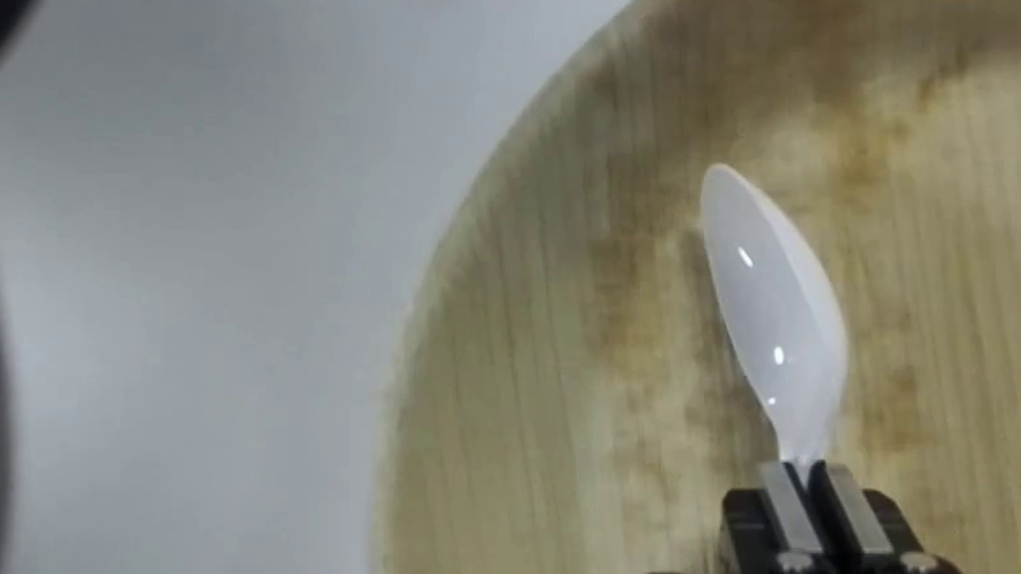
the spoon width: 2.2 cm
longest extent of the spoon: 5.7 cm
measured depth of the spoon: 17.2 cm
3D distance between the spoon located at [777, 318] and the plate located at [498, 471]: 6.7 cm
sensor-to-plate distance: 19.2 cm
